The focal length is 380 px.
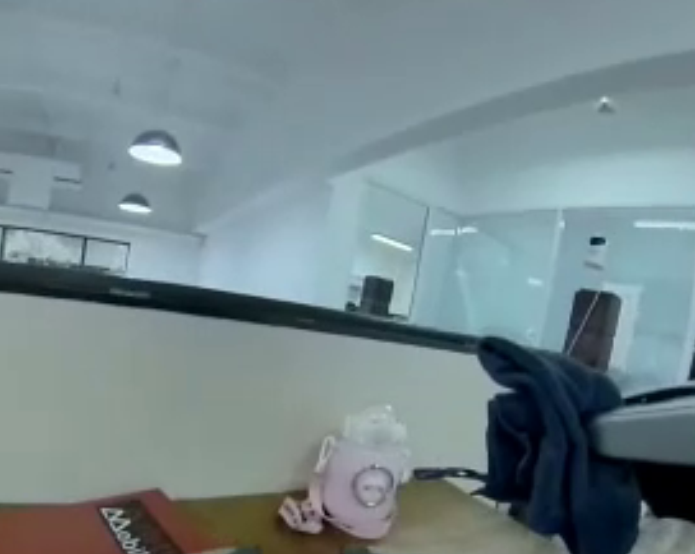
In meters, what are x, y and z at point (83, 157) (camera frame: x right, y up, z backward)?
(-3.805, 1.957, -4.943)

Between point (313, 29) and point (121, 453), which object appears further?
point (313, 29)

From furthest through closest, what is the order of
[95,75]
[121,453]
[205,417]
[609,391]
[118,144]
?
[118,144] > [95,75] > [205,417] > [121,453] > [609,391]

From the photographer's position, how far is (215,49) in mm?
3580

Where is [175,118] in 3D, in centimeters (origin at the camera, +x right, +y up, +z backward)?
(-208.8, 207.4, -452.5)

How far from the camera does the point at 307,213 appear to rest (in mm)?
3790

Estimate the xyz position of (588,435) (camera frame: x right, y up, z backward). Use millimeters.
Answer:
(137, -81, -187)

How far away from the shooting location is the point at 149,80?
3856 mm

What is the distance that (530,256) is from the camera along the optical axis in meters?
3.79

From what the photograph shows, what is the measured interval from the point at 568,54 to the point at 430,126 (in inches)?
36.88

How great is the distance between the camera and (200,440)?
0.45 meters

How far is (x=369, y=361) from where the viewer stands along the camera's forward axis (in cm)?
60.8

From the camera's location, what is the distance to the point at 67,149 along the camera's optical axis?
469.6 cm

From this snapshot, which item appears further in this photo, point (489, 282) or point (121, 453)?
point (489, 282)

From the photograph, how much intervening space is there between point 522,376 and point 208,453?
16.36 inches

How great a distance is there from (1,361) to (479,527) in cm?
70.1

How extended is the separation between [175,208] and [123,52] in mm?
2599

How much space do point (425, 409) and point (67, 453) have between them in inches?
23.30

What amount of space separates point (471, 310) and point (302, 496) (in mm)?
3895

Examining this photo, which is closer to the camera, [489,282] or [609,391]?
[609,391]

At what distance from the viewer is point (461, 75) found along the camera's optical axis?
209.1cm

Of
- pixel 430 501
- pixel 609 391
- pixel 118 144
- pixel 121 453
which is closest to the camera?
pixel 609 391

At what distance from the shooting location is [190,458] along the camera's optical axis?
436 mm
